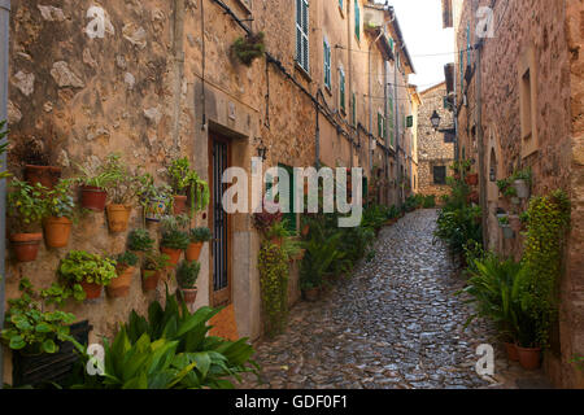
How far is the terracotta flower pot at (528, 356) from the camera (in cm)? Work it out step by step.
Endpoints: (518, 358), (541, 358)
Physical size ≈ 20.7 cm
Apparent size = 541 - 518 = 23 px
Focal length ≈ 450 px
Depth = focal length * physical size / apparent size = 450 * 20.7 / 23 = 405.0 cm
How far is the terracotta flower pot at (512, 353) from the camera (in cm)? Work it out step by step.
Endpoints: (510, 342), (514, 361)
Physical size ≈ 18.3 cm
Apparent size = sqrt((514 - 510)^2 + (361 - 342)^2) = 19 px
Depth = focal length * physical size / apparent size = 450 * 18.3 / 19 = 433.4 cm
